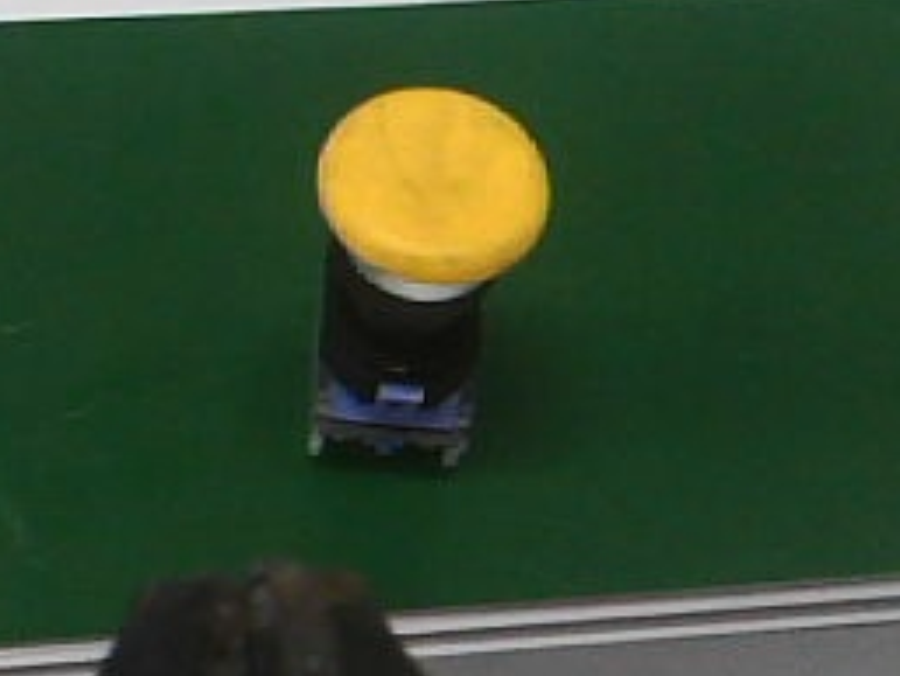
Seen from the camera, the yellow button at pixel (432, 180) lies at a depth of 28.1 centimetres.
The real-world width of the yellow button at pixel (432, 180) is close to 3.7 centimetres.
